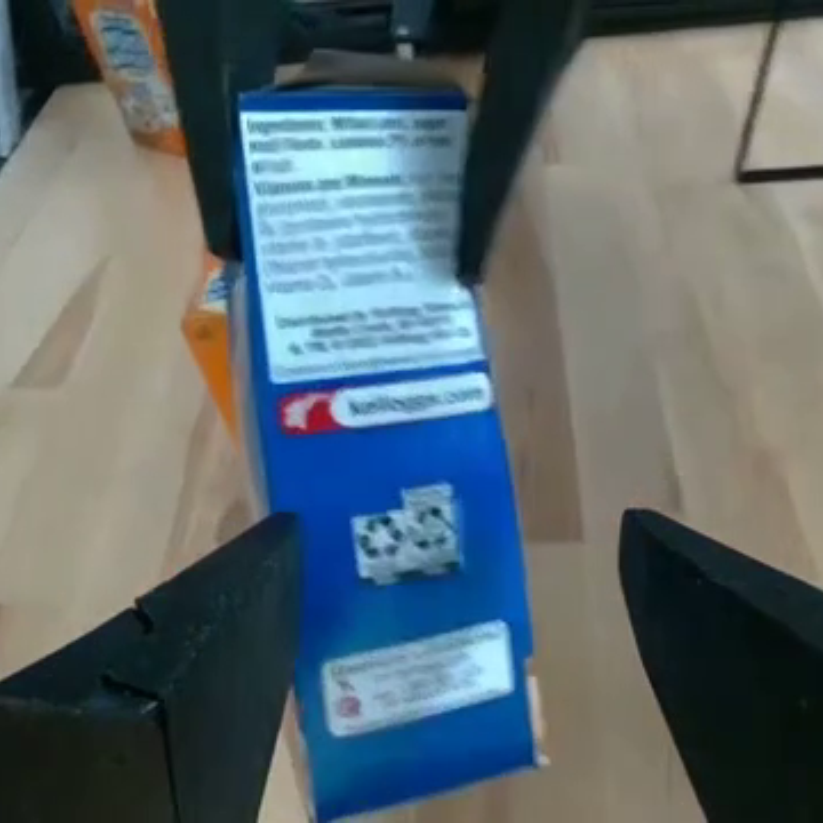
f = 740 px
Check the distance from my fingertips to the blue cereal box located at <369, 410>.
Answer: 2.5 centimeters
